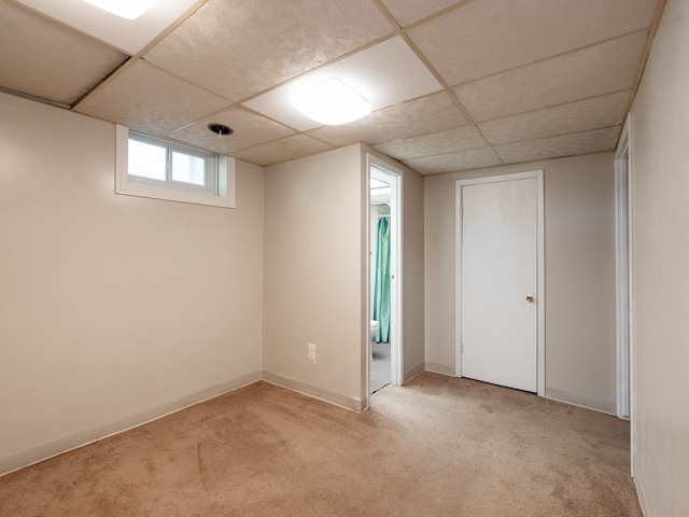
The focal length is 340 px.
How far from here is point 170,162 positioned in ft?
9.54

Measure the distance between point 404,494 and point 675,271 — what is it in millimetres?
1635

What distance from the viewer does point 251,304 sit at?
11.4ft

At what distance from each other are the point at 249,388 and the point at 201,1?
3.06 m

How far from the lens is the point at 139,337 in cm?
262

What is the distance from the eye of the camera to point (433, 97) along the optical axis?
2.00 meters

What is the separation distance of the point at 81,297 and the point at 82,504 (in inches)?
48.0

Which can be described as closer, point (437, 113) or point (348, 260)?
point (437, 113)

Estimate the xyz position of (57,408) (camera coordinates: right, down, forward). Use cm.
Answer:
(-185, 97, 221)

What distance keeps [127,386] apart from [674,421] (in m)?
3.12

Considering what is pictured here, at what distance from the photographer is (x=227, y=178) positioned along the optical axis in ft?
10.6

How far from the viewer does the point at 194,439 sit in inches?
94.3

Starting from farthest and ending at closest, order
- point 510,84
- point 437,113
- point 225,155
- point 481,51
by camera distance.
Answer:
point 225,155 → point 437,113 → point 510,84 → point 481,51

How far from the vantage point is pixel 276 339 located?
3.47m

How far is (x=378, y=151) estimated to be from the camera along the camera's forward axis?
305cm

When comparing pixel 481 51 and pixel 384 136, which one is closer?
pixel 481 51

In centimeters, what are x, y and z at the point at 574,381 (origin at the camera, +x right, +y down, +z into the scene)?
(204, 110, 304)

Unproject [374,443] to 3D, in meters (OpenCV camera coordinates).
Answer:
(0.20, 1.28, 2.37)

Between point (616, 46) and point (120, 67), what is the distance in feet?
7.63

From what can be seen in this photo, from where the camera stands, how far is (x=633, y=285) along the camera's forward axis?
2016 millimetres

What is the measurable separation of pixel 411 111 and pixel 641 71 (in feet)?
3.75

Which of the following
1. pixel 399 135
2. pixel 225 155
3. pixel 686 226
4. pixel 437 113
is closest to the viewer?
pixel 686 226

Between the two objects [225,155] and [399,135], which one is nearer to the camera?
[399,135]
